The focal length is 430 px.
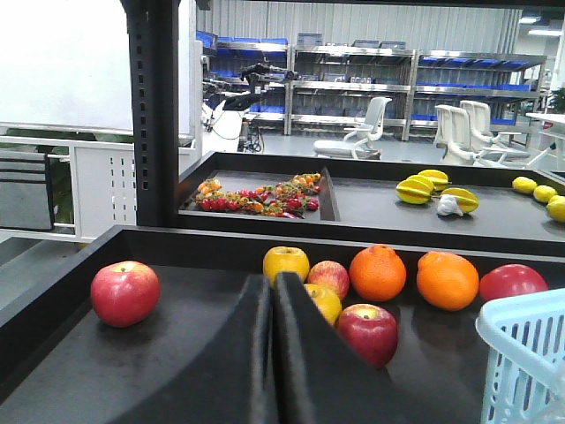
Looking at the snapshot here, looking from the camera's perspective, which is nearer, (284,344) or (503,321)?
(284,344)

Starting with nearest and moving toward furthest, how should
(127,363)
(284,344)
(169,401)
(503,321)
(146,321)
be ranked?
(169,401)
(284,344)
(503,321)
(127,363)
(146,321)

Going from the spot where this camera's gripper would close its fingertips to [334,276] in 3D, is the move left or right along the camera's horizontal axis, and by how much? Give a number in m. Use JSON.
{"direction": "right", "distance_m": 0.103}

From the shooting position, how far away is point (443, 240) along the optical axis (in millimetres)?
889

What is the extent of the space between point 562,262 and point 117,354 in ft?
2.454

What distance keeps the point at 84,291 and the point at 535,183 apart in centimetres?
138.5

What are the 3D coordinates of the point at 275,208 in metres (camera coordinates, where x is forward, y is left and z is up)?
(1.118, -0.013, -0.038)

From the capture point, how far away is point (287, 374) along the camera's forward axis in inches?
3.12

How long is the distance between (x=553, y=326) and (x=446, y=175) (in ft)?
3.764

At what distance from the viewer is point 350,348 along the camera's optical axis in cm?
7.9

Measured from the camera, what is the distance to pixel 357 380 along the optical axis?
6.9 cm

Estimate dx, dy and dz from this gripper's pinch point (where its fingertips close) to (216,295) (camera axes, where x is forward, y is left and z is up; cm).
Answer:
(60.8, 9.0, -13.9)

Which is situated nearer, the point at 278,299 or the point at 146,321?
the point at 278,299

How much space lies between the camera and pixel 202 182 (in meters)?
1.403

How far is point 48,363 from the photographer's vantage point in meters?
0.536

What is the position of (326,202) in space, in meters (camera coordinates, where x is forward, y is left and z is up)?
(1.204, -0.153, -0.024)

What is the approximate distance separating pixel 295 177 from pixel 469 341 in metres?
0.901

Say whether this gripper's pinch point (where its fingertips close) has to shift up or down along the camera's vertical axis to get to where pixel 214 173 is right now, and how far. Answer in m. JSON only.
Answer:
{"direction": "up", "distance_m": 0.103}

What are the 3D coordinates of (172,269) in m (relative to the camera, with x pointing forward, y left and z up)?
(0.815, 0.183, -0.141)

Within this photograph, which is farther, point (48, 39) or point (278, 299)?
point (48, 39)

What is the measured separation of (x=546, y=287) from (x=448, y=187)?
2.946 feet

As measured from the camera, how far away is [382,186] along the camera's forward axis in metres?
1.504

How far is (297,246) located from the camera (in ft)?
2.640

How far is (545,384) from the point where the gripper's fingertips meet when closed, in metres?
0.335

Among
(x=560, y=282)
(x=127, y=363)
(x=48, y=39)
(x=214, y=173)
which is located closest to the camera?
(x=127, y=363)

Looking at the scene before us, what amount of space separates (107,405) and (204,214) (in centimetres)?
48.9

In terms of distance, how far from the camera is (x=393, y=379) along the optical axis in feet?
1.816
